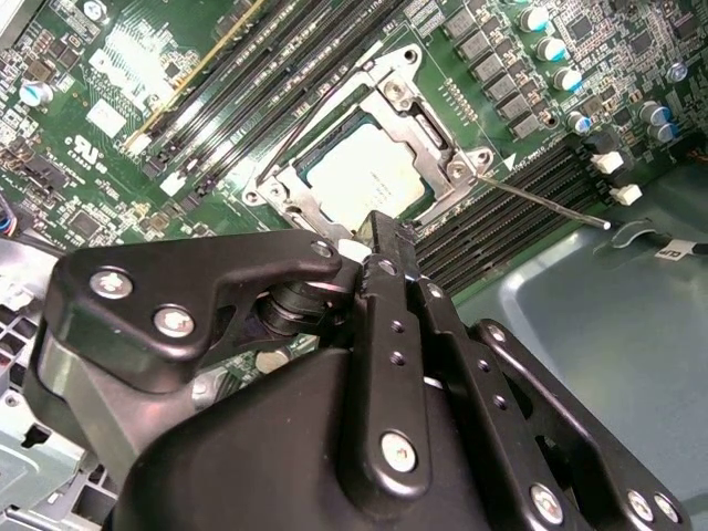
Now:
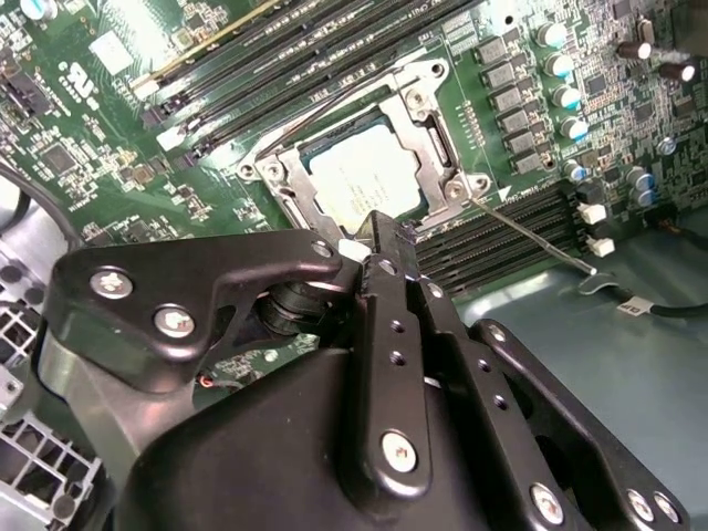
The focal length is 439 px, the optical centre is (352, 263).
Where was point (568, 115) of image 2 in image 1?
[558, 67]
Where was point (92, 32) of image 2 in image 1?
[85, 104]
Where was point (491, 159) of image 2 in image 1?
[488, 131]
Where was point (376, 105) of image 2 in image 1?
[357, 106]
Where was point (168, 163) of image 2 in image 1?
[179, 206]
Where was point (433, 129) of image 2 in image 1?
[420, 116]
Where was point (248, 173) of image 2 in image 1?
[253, 199]
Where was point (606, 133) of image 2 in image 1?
[605, 75]
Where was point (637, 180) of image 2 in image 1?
[651, 116]
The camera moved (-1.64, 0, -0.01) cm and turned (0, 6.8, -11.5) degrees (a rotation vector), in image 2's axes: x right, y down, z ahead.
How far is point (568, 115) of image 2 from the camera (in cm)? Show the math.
Same point in image 1: (558, 67)
Lens distortion: small
Corrected for the turn = (558, 67) rotated by (0, -6.8, 11.5) degrees = (530, 115)
Parallax in x = 530 - 568 = -38 px
Pixels from centre = 530 - 352 = 178 px
Depth = (focal length * move right - pixels from centre * move ahead) / parallax = (439 * (-1.64) - 178 * (-0.01)) / (-38) = (-719.96 - (-1.78)) / (-38) = -718.18 / (-38) = 18.9 cm
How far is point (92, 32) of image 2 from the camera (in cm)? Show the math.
Same point in image 1: (85, 104)
Lens distortion: small
Corrected for the turn = (85, 104) rotated by (0, -6.8, 11.5) degrees = (50, 32)
Parallax in x = 50 - 92 = -42 px
Pixels from centre = 50 - 352 = -302 px
Depth = (focal length * move right - pixels from centre * move ahead) / parallax = (439 * (-1.64) - (-302) * (-0.01)) / (-42) = (-719.96 - 3.02) / (-42) = -722.98 / (-42) = 17.2 cm
